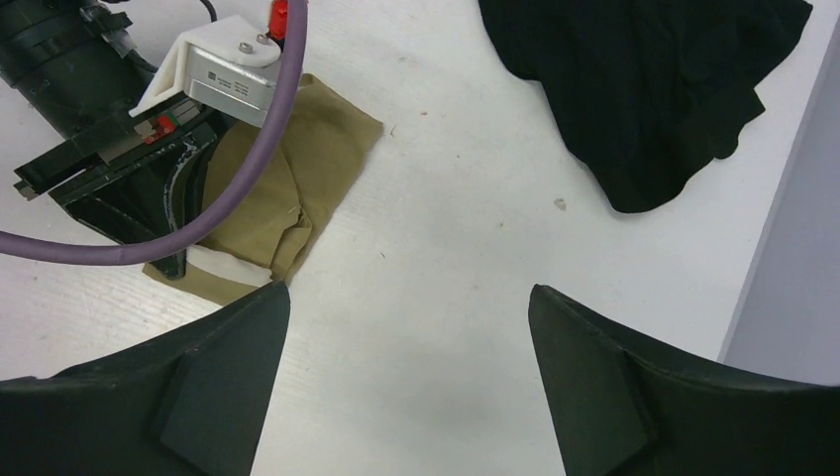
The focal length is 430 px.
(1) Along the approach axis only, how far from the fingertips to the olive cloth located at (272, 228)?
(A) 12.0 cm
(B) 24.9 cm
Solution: (A)
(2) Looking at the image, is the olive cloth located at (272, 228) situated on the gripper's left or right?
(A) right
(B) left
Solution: (B)
